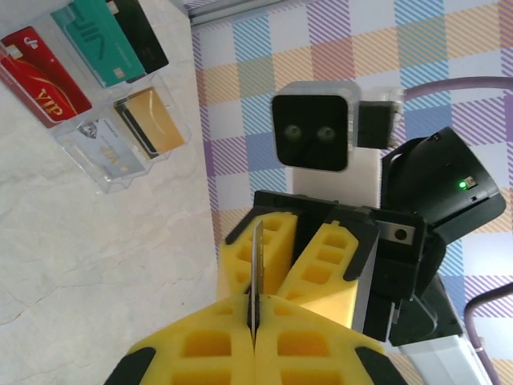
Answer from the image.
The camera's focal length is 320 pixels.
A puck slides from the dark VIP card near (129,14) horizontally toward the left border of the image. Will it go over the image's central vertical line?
no
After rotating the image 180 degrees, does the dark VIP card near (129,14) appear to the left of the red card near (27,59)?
yes
